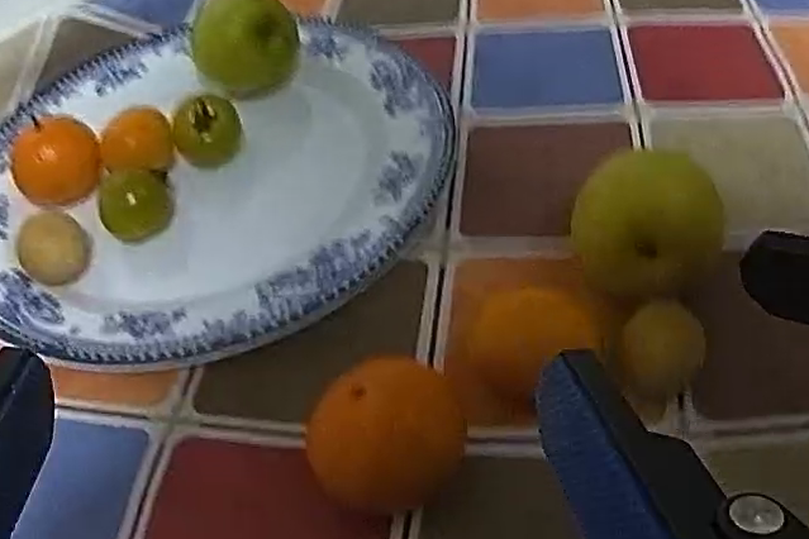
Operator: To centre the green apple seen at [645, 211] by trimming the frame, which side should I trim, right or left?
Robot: left
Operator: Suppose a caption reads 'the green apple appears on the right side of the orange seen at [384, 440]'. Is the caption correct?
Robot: yes
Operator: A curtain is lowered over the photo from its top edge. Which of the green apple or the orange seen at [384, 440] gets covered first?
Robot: the green apple
